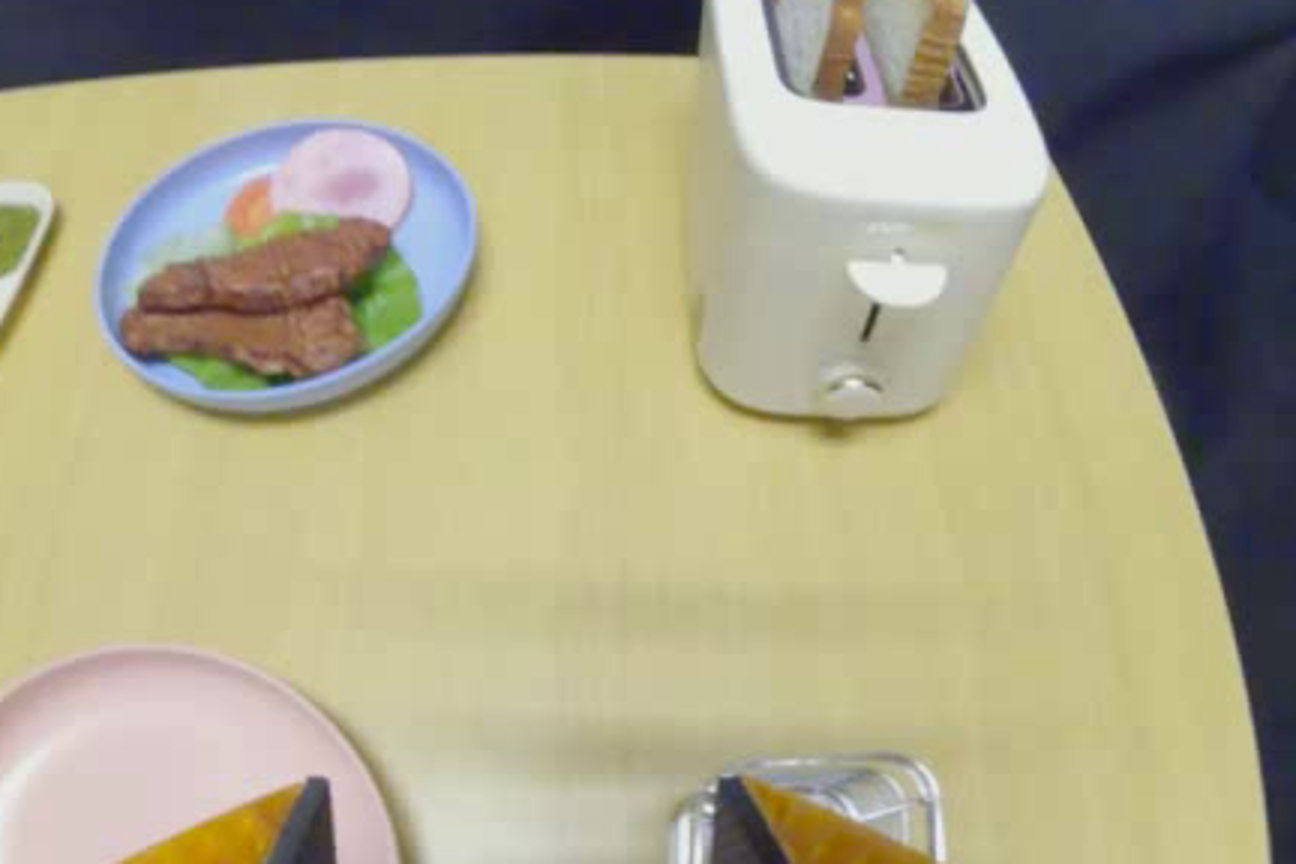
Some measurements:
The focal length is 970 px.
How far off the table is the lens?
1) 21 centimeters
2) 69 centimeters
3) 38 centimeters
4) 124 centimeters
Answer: 3) 38 centimeters
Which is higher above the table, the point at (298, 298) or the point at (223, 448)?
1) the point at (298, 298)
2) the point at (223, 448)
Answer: 1) the point at (298, 298)
